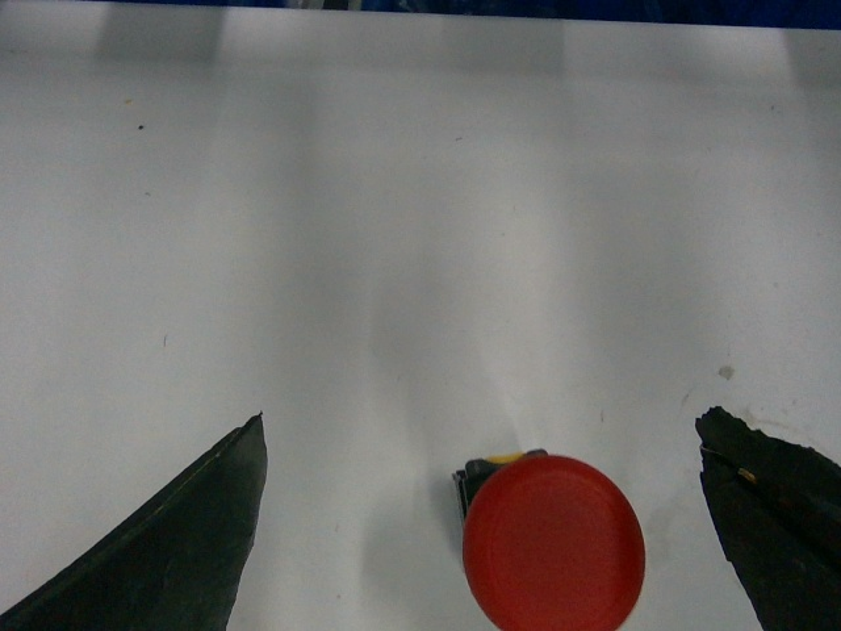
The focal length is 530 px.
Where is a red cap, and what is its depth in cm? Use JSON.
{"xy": [552, 542], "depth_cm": 10.7}
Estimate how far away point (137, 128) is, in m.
0.221
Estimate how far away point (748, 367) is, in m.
0.197
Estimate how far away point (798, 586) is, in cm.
7.6
